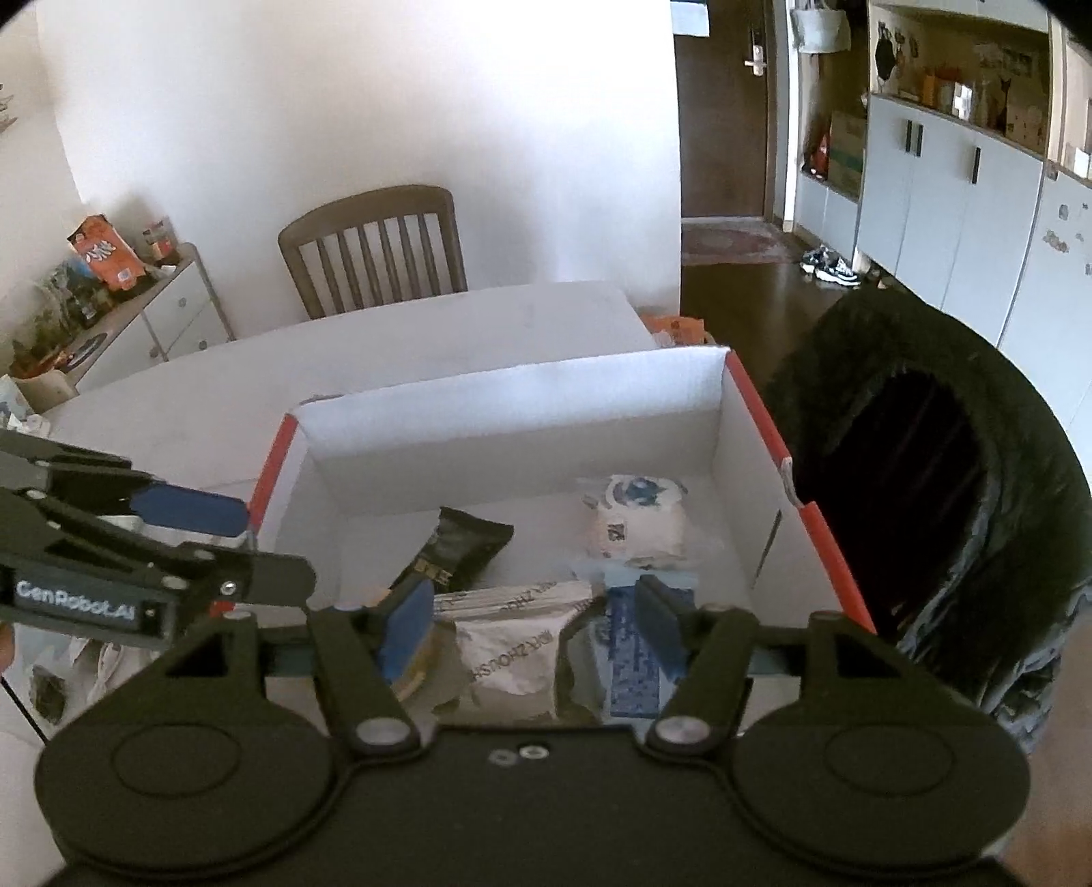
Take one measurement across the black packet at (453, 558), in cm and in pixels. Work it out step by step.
Actual span: about 3.6 cm
Edge pixels: (427, 541), (478, 574)
Apparent span = sqrt((478 - 427)^2 + (574 - 541)^2) = 61 px
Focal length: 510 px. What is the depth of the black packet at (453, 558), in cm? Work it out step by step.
Depth = focal length * actual span / apparent span = 510 * 3.6 / 61 = 30.1 cm
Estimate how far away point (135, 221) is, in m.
0.949
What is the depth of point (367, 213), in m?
1.047
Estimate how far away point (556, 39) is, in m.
0.821
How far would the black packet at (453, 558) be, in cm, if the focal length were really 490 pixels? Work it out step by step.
Depth = focal length * actual span / apparent span = 490 * 3.6 / 61 = 28.9 cm
